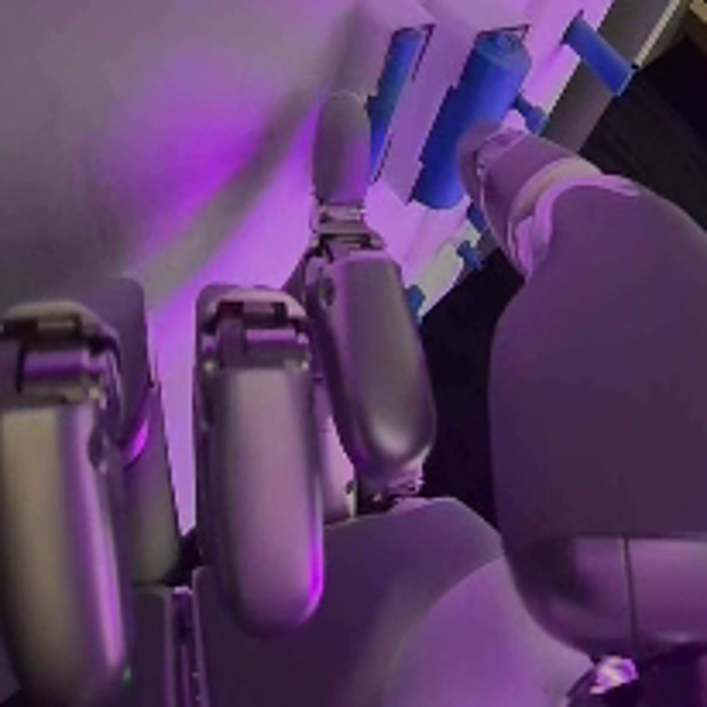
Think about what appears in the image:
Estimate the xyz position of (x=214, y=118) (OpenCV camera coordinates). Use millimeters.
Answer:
(-35, -44, 104)

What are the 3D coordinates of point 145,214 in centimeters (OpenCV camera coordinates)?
(-5.3, -2.6, 10.9)

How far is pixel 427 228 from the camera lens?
27.3 centimetres

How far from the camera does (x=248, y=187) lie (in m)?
0.131

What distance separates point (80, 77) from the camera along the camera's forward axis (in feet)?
0.237

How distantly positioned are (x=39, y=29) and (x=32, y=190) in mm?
28

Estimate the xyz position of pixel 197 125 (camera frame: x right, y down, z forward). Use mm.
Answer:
(-38, -42, 101)

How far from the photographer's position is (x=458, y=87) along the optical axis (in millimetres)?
136

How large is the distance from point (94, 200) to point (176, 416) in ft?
0.373

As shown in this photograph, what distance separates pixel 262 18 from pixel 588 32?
20.2 centimetres

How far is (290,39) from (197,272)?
0.066m

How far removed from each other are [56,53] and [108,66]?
0.011 metres

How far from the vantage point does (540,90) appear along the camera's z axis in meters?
0.249

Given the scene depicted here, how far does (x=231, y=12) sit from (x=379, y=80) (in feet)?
0.155

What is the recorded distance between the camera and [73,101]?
2.94 inches

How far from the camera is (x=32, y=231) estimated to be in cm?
8.7

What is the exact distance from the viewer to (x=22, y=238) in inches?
3.37

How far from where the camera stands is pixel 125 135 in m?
0.089
